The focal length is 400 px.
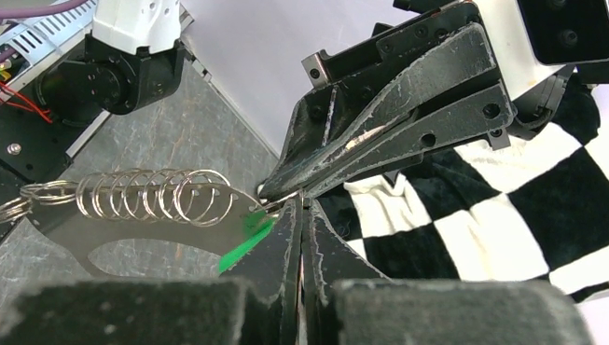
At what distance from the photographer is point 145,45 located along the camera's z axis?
0.35 metres

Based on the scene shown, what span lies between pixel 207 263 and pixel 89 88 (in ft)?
0.91

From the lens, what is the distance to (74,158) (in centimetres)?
43.5

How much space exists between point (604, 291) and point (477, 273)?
0.28 m

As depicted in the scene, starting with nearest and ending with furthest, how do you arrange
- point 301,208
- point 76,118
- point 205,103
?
point 301,208 → point 76,118 → point 205,103

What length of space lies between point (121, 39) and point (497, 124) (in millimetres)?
302

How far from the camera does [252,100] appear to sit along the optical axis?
78.0cm

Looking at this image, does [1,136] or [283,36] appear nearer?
[1,136]

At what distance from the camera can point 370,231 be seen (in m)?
0.67

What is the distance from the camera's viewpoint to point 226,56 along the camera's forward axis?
726mm

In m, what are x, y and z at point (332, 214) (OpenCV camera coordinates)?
(0.049, 0.073, 0.698)

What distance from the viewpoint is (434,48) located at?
18.0 centimetres

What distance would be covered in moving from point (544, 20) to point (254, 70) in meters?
0.60

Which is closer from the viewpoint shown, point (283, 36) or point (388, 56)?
point (388, 56)

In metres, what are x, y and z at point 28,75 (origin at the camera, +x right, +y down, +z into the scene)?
(-0.288, -0.101, 0.416)

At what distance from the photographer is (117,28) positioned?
0.34 m

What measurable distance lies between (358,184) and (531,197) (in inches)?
10.89

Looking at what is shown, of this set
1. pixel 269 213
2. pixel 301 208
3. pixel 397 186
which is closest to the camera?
pixel 301 208

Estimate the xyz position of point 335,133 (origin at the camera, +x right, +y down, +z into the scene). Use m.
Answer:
(0.015, -0.019, 0.194)

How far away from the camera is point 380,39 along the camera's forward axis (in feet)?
0.67

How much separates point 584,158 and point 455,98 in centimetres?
57.2

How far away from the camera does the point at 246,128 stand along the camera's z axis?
71.8 centimetres

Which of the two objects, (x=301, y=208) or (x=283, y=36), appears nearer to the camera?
(x=301, y=208)
